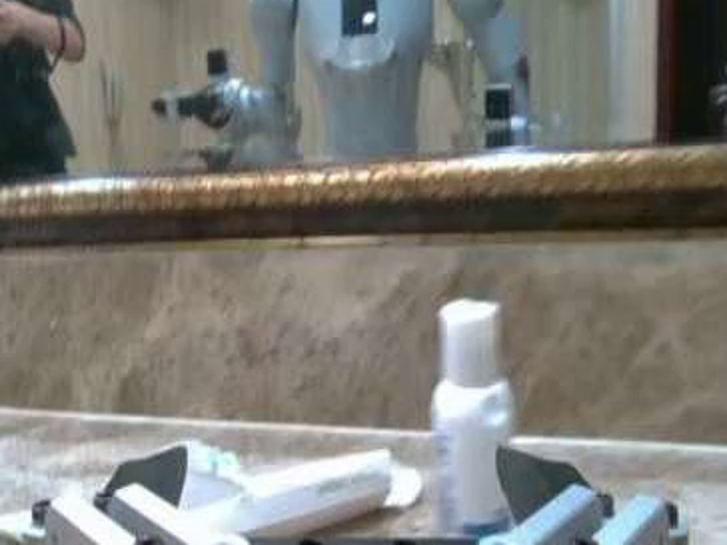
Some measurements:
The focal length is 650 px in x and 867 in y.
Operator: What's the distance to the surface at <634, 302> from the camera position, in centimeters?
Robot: 52.4 cm
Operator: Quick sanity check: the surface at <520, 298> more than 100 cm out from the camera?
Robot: no
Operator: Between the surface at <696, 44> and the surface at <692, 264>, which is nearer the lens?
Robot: the surface at <692, 264>
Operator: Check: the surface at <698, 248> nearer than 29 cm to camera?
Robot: no
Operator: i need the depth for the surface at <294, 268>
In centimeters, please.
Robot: 57.3 cm
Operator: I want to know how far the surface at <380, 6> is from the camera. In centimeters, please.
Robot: 130.3 cm
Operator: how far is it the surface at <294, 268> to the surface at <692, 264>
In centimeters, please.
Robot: 31.5 cm
